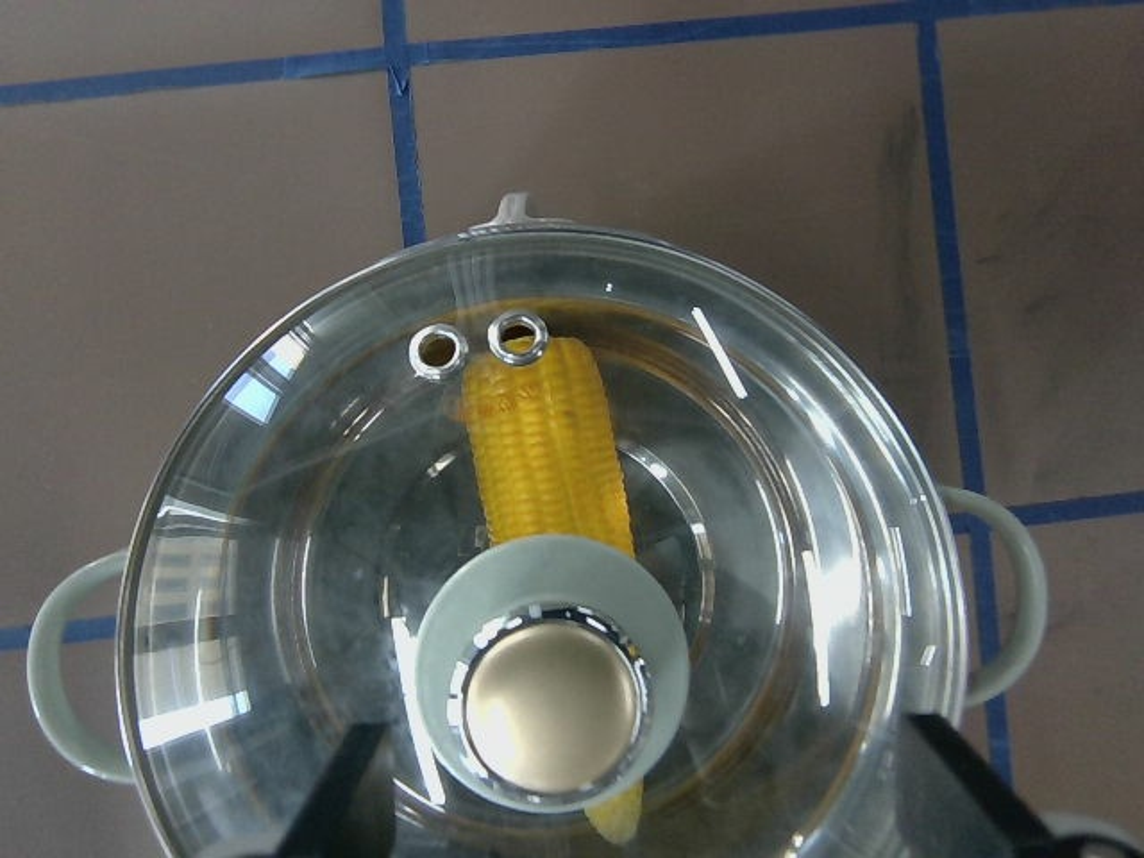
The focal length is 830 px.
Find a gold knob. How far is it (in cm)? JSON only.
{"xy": [551, 712], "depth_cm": 17.6}
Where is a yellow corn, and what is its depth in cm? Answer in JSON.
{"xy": [537, 447], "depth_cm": 27.5}
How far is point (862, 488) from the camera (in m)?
0.253
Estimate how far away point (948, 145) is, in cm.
38.0
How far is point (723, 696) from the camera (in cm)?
32.0
